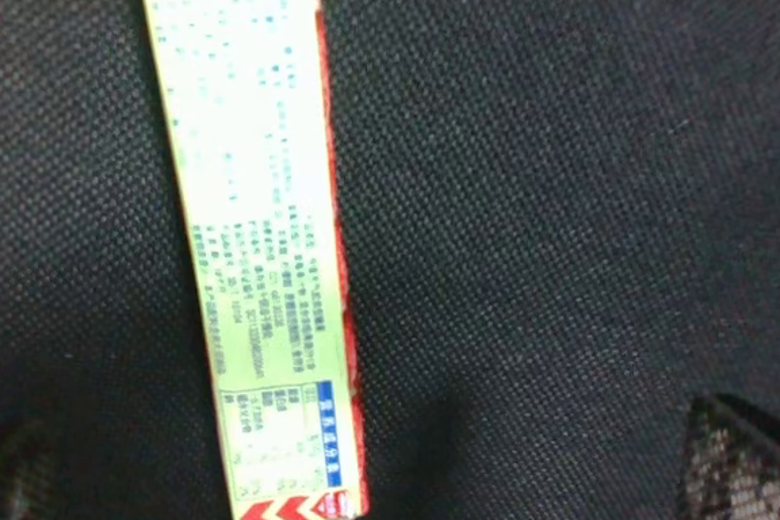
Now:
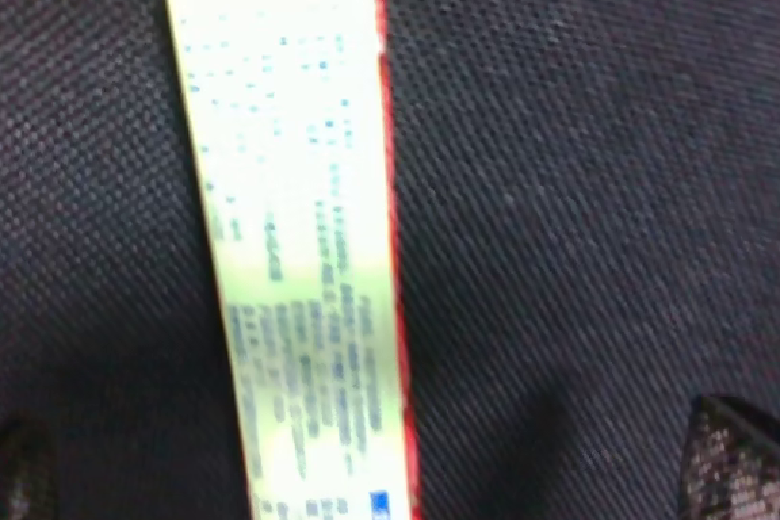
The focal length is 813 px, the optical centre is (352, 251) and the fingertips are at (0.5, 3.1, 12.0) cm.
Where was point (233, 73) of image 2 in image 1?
[194, 26]
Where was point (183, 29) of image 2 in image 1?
out of view
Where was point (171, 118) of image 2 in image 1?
[139, 68]
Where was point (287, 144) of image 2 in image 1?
[241, 86]
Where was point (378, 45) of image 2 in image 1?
[315, 3]
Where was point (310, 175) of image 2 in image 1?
[260, 113]
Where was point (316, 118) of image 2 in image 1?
[264, 63]
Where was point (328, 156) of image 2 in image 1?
[275, 95]
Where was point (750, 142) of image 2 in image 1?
[632, 89]
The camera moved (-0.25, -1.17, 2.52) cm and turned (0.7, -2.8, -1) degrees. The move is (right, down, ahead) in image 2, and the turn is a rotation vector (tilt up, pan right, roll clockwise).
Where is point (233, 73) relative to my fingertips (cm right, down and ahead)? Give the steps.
In image 1: (194, 26)
Lens distortion: small
With the camera's turn undone = (194, 26) rotated by (-0.7, 2.8, 1) degrees = (239, 36)
Shift in y = 36 - 73 = -37 px
Pixels from centre = 36 - 251 = -215 px
Depth = (focal length * move down - pixels from centre * move ahead) / shift = (813 * (-1.17) - (-215) * 2.52) / (-37) = (-951.21 - (-541.8)) / (-37) = -409.41 / (-37) = 11.1 cm
Right of the camera = (x - centre x) * depth / focal length = (233 - 352) * 11.1 / 813 = -1.6 cm
Down from the camera = (y - centre y) * depth / focal length = (73 - 251) * 11.1 / 813 = -2.4 cm
From the fingertips = (right, down, depth) - fingertips = (-1.6, -2.4, 11.1) - (0.5, 3.1, 12.0) = (-2.1, -5.5, -0.9) cm
If I closed now, would that point be between the fingertips? no
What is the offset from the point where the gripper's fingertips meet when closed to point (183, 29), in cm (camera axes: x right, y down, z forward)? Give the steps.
In image 1: out of view, so can't triangulate
Depth by eye ~ 11.3 cm
Right of the camera = (x - centre x) * depth / focal length = (183 - 352) * 11.3 / 813 = -2.3 cm
Down from the camera = (y - centre y) * depth / focal length = (29 - 251) * 11.3 / 813 = -3.1 cm
From the fingertips = (right, down, depth) - fingertips = (-2.3, -3.1, 11.3) - (0.5, 3.1, 12.0) = (-2.8, -6.2, -0.7) cm
If I closed now, would that point be between the fingertips? no
